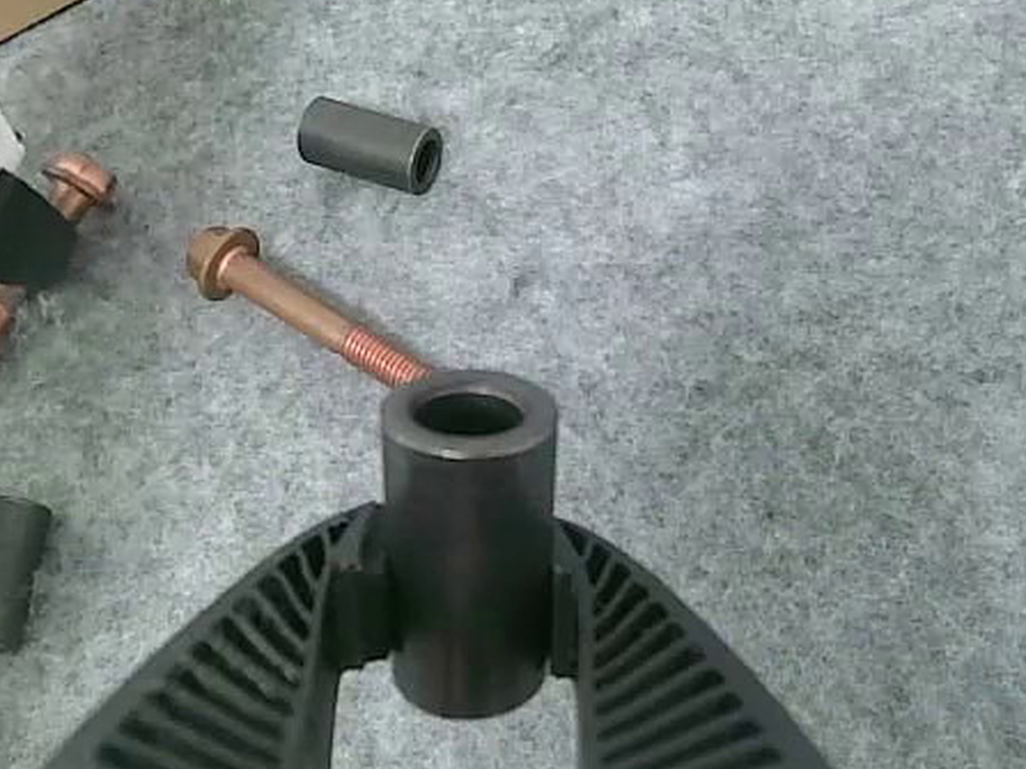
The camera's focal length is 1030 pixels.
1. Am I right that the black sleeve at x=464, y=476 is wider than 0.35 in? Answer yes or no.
Yes
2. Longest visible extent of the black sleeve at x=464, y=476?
Somewhere around 1.6 in.
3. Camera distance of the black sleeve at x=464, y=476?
It's 4.4 in away.
